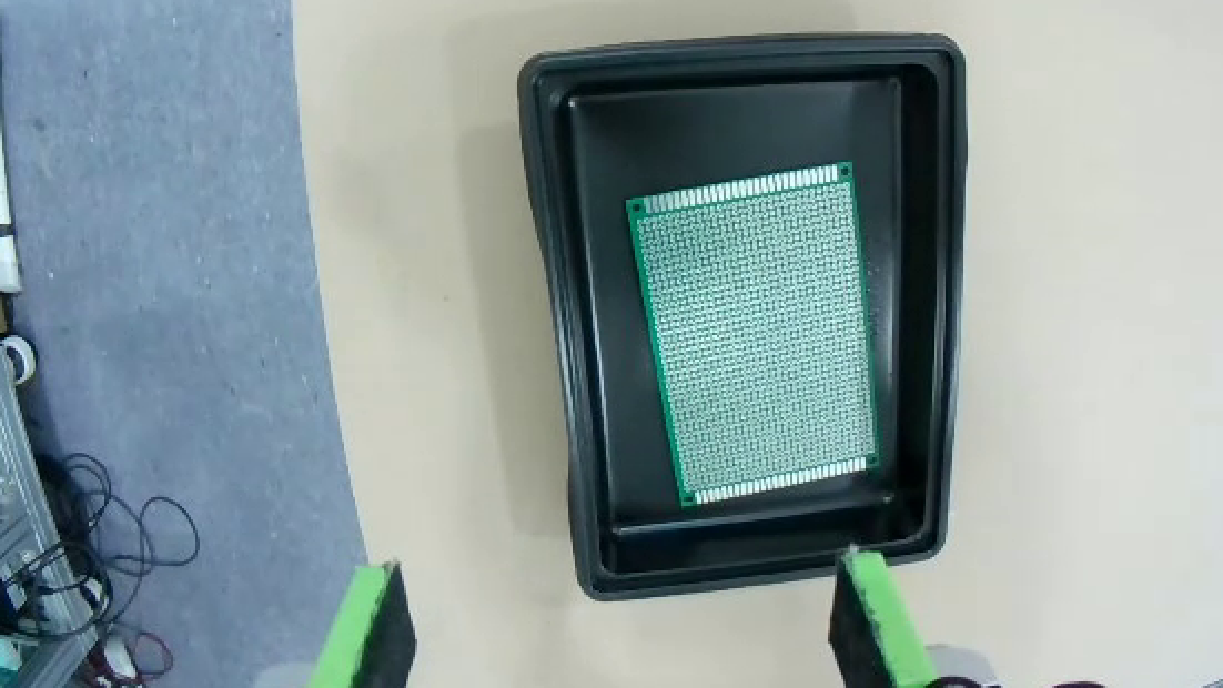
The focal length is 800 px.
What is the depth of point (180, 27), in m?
1.024
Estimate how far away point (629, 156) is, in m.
0.261
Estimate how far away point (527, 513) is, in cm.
30.3
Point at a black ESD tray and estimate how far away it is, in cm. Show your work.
Pixel: (624, 120)
Edge pixels: (554, 327), (959, 295)
Size in the image = √((959 − 554)² + (327 − 295)²) = 406 px
Real size ≈ 13.3 cm
Depth = focal length × real size / size in the image = 800 × 13.3 / 406 = 26.2 cm
